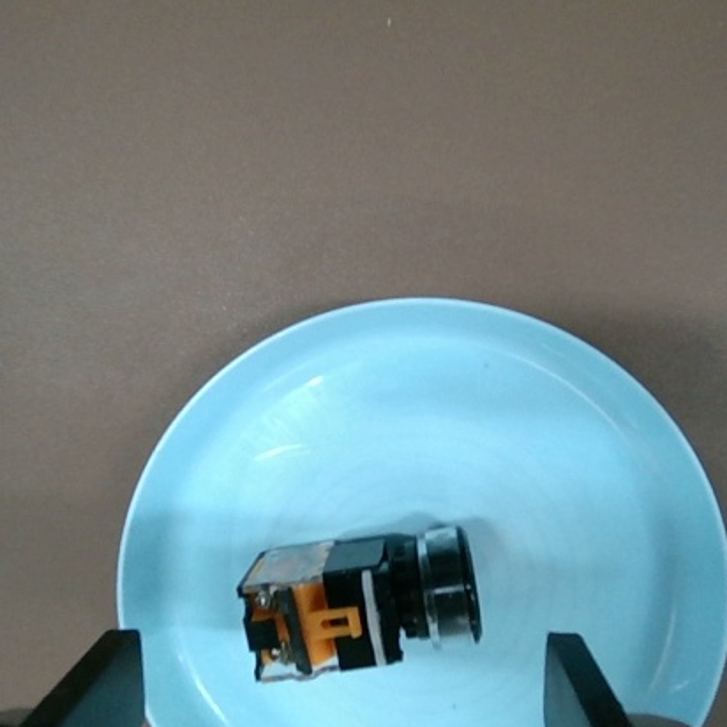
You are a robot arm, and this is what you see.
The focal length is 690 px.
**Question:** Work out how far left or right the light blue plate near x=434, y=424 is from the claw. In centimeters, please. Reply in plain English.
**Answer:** The TCP must translate sideways to align with the light blue plate near x=434, y=424, by 2.5cm to the right.

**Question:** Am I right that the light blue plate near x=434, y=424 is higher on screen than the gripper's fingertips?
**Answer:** Yes.

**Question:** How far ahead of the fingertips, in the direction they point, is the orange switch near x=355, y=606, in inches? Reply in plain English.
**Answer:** The axial distance from the jaws to the orange switch near x=355, y=606 is 1.0in.

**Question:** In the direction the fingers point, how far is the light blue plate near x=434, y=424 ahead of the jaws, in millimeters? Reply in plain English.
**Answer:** Along the gripper's pointing direction, the light blue plate near x=434, y=424 lies ahead of the fingertips by 53mm.

